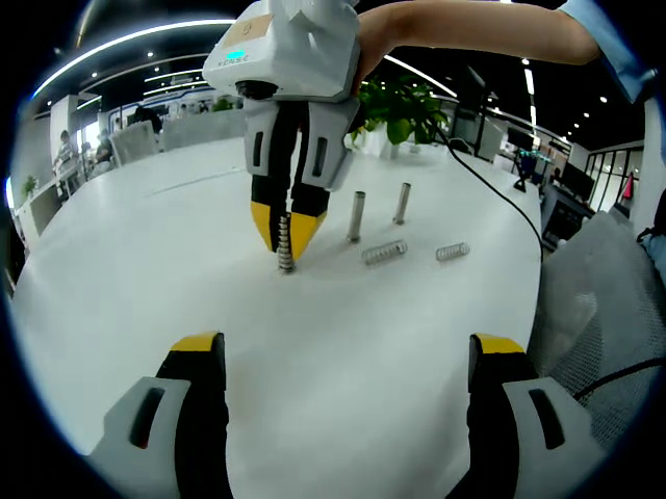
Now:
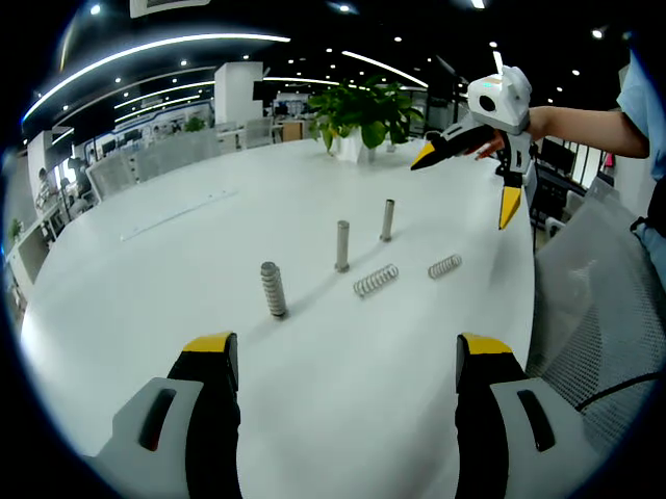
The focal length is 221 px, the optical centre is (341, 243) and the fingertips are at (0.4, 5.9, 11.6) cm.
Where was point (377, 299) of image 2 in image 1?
[384, 270]
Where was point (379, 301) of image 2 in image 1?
[385, 272]
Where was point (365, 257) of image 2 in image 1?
[377, 233]
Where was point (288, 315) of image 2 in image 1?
[296, 270]
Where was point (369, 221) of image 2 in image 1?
[384, 208]
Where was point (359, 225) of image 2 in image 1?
[374, 209]
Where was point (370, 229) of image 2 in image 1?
[385, 211]
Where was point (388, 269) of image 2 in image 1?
[397, 244]
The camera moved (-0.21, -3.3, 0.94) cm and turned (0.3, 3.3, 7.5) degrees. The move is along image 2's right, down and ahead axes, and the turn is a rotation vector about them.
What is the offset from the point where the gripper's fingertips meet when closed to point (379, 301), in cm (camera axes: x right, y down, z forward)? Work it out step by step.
Same point in image 1: (385, 272)
Lens distortion: too large to triangulate
Estimated depth ≈ 21.1 cm
Right of the camera ≈ 3.8 cm
Down from the camera ≈ 5.8 cm
From the fingertips = (right, down, depth) − fingertips = (3.8, 5.8, 21.1) − (0.4, 5.9, 11.6) = (3.4, -0.1, 9.5) cm
Would the fingertips close on that exact spot? no
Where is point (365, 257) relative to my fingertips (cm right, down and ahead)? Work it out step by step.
Same point in image 1: (377, 233)
Lens distortion: small
Corrected for the turn = (377, 233) rotated by (-0.3, -3.3, -7.5) degrees = (363, 230)
Disparity in y = 230 − 257 = -27 px
Pixels from centre = 230 − 243 = -13 px
Depth = (focal length × move down − pixels from centre × move ahead) ÷ disparity = (221 × (-3.3) − (-13) × 0.94) ÷ (-27) = (-729.3 − (-12.22)) ÷ (-27) = -717.08 ÷ (-27) = 26.6 cm
Right of the camera = (x − centre x) × depth ÷ focal length = (365 − 341) × 26.6 ÷ 221 = 2.9 cm
Down from the camera = (y − centre y) × depth ÷ focal length = (257 − 243) × 26.6 ÷ 221 = 1.7 cm
From the fingertips = (right, down, depth) − fingertips = (2.9, 1.7, 26.6) − (0.4, 5.9, 11.6) = (2.5, -4.2, 15.0) cm
Would the fingertips close on that exact spot? no
